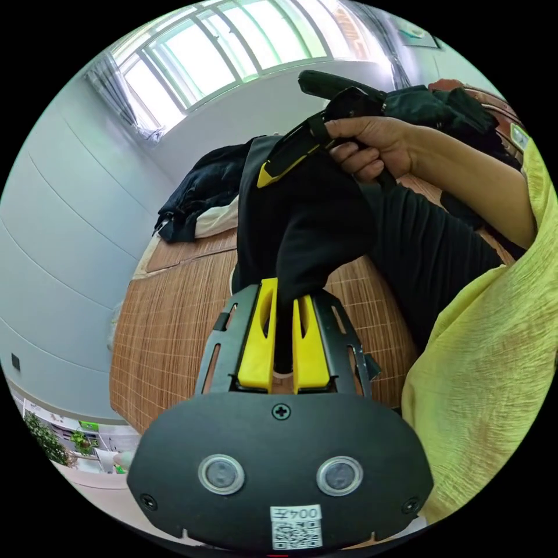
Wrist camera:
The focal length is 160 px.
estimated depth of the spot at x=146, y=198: 1.433 meters.
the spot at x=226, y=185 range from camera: 0.768 meters.
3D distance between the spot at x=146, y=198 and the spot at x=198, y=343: 2.094 meters.
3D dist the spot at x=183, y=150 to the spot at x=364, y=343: 2.586 meters.
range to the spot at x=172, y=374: 0.450 meters.
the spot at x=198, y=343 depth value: 0.473 meters.
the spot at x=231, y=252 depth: 0.604 meters.
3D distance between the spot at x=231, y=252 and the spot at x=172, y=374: 0.503 meters.
